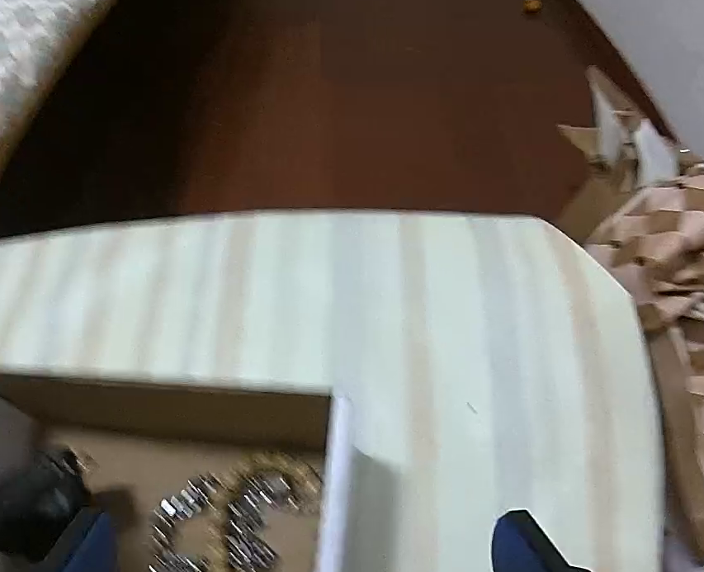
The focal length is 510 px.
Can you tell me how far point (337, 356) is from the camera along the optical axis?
0.811ft

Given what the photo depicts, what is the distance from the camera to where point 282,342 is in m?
0.25

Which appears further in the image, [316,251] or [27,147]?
[27,147]

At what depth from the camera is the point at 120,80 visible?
1219mm

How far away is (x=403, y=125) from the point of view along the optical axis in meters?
1.02

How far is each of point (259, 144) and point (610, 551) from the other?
0.96 metres

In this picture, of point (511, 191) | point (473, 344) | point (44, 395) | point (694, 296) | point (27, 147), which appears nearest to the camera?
point (44, 395)

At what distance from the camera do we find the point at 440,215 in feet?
0.95

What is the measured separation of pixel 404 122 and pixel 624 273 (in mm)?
633

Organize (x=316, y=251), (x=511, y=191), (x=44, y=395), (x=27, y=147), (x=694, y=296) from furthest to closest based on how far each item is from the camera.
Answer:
(x=27, y=147) > (x=511, y=191) > (x=694, y=296) > (x=316, y=251) > (x=44, y=395)

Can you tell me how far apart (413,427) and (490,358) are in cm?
5.2

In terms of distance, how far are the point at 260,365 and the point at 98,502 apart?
0.352ft

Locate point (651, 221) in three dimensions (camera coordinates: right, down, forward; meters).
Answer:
(0.352, -0.089, 0.525)

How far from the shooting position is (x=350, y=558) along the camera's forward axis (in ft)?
0.64

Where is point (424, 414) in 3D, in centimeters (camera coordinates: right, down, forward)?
(3.4, 5.9, 22.9)

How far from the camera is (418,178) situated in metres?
0.93

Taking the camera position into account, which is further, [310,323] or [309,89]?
[309,89]

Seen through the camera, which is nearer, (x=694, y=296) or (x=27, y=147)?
(x=694, y=296)

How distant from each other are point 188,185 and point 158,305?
74.7cm

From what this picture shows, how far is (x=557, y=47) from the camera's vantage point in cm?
120.5

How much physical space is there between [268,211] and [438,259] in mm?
669

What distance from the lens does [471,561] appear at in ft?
0.63

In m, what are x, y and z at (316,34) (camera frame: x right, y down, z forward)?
(-0.079, -0.684, 1.253)
